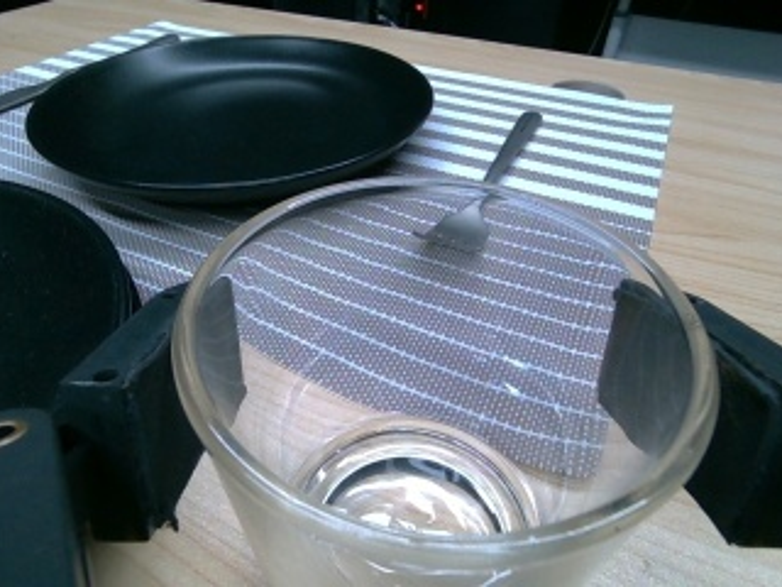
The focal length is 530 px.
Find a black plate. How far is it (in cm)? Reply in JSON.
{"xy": [230, 118], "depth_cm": 30.7}
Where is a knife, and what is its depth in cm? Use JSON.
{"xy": [18, 96], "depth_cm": 34.7}
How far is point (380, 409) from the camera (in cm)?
13.6
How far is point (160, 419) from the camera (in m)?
0.073
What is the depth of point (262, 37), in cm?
36.3
